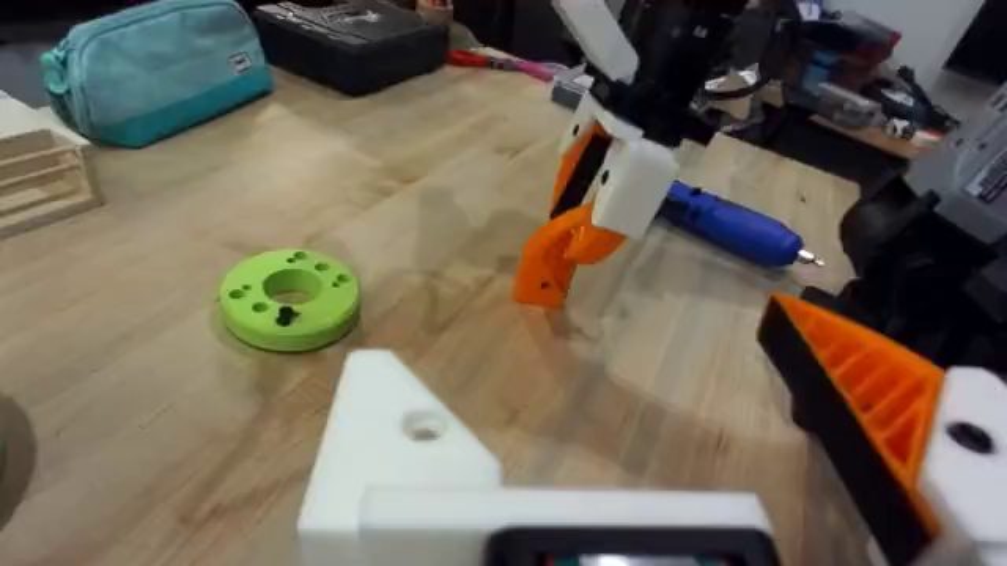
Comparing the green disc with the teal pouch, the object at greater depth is the teal pouch.
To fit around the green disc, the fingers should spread 0.086 m.
